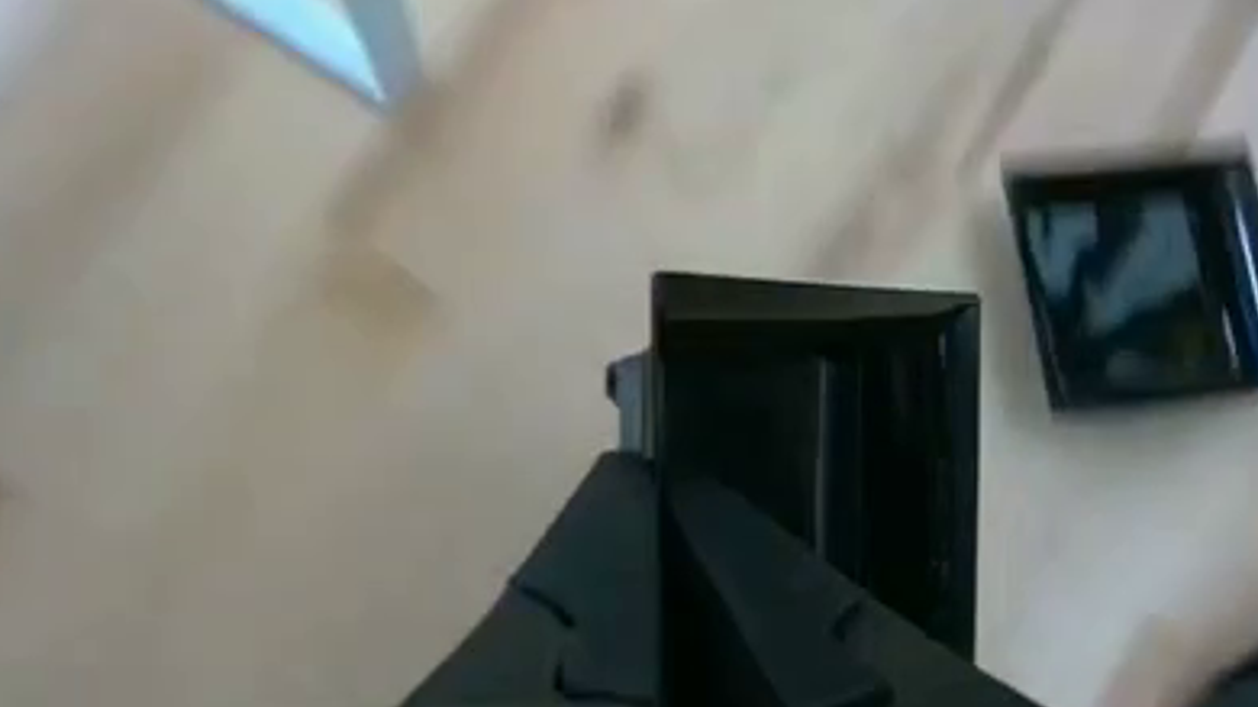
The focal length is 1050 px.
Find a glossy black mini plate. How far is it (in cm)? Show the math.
Location: (1162, 327)
Opposite edges: (1143, 161), (1168, 399)
Span in pixels = √((1168 − 1143)² + (399 − 161)²) = 239 px
Real span ≈ 5.9 cm
Depth = focal length × real span ÷ span in pixels = 1050 × 5.9 ÷ 239 = 25.9 cm
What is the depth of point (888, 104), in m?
0.273
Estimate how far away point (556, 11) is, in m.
0.279
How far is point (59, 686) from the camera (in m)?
0.239
